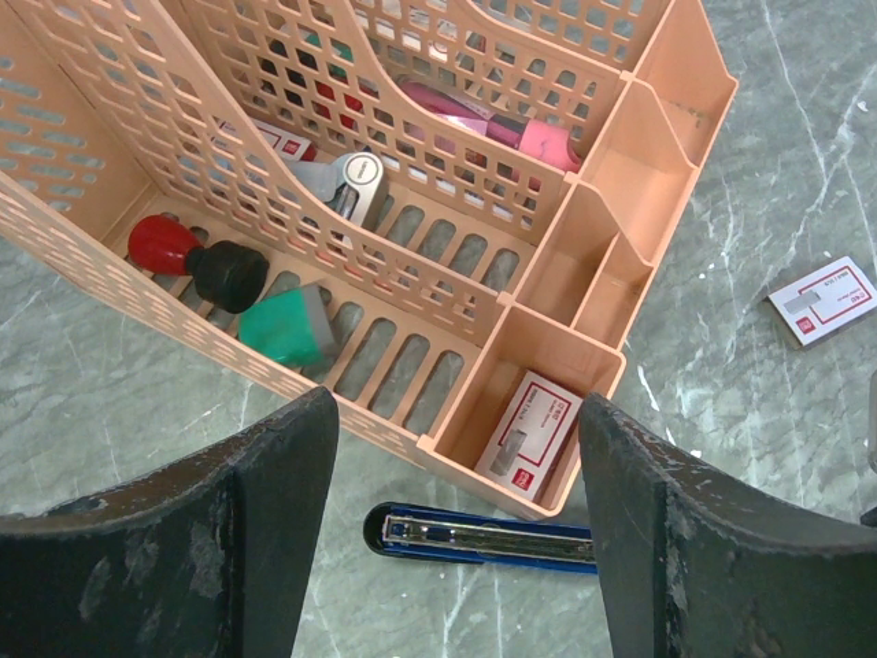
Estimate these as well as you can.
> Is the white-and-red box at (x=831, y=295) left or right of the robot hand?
right
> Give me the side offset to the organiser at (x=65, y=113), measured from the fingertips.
21.5 cm left
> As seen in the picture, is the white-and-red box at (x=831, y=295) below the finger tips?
no
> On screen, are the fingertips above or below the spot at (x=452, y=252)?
below
